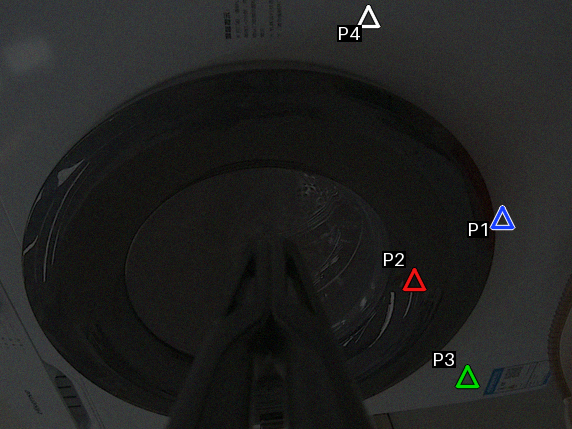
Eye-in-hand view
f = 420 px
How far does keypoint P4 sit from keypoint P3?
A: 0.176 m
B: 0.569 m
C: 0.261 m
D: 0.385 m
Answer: B
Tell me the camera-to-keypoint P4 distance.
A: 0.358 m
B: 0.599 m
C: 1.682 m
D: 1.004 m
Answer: A
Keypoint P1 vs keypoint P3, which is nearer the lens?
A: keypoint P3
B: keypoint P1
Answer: B
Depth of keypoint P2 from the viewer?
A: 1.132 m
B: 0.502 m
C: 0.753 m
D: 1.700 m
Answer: B
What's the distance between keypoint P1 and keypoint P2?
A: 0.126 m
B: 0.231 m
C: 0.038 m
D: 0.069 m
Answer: A
